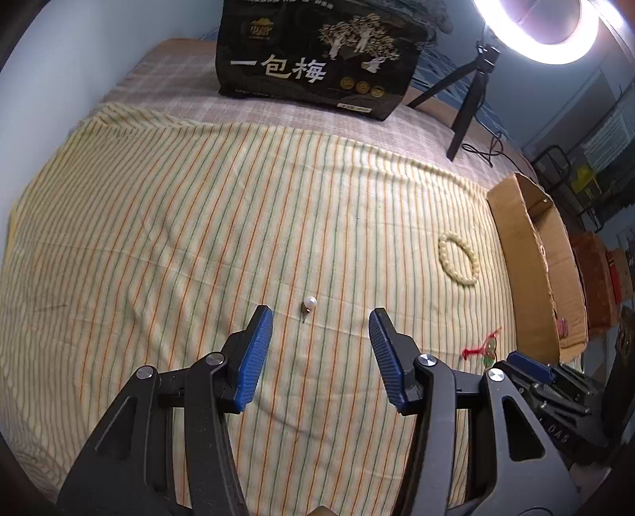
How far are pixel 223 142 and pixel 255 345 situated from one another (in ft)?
0.655

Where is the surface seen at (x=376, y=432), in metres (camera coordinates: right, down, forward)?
(0.043, 0.136, 0.142)

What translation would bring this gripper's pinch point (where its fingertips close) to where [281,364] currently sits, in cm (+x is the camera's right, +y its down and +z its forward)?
(-2.4, 4.1, 1.8)

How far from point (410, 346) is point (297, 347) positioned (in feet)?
0.298

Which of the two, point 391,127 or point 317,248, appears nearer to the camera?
point 317,248

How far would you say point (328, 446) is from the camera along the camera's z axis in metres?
0.131

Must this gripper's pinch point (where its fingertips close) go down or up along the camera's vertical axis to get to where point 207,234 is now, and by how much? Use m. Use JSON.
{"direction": "up", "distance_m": 0.047}

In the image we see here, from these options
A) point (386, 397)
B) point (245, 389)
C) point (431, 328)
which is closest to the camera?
point (245, 389)

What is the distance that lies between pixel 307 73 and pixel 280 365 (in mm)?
295

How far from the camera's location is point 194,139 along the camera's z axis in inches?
7.87

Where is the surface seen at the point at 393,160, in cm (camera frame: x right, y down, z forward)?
(8.6, -10.3, 26.0)

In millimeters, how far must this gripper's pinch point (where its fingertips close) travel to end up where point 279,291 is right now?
47

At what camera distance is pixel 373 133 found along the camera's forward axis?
0.280 m

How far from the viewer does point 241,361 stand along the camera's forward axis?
67 millimetres

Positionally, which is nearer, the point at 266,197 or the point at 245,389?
the point at 245,389

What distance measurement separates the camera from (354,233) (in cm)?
20.6

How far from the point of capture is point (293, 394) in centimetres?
14.2

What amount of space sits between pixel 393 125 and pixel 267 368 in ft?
1.105

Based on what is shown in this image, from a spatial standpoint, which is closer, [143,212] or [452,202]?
[143,212]

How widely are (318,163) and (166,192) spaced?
0.141 m

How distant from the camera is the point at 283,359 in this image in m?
0.150

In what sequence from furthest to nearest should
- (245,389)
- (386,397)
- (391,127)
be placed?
1. (391,127)
2. (386,397)
3. (245,389)

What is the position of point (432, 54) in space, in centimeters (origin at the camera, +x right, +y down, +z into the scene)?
(57.3, -98.1, 82.9)

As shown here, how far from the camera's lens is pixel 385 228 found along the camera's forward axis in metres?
0.217

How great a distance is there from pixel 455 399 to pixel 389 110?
0.333 meters

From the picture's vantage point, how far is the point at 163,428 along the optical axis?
4.2 centimetres

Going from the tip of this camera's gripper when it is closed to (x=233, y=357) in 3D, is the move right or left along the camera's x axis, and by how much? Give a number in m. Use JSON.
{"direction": "left", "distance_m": 0.027}
